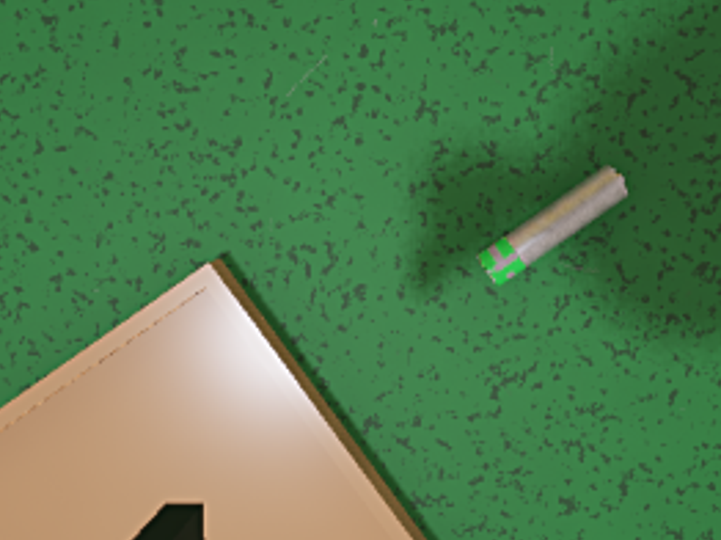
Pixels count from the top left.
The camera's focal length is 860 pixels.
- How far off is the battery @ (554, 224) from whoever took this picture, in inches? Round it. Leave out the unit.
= 9
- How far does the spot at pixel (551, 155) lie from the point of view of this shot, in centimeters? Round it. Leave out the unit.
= 24
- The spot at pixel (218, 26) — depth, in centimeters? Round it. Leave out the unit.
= 24
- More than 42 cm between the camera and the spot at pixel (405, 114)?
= No
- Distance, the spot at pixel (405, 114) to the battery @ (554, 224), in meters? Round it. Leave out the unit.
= 0.05
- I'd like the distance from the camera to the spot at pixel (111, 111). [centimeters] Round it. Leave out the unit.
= 25
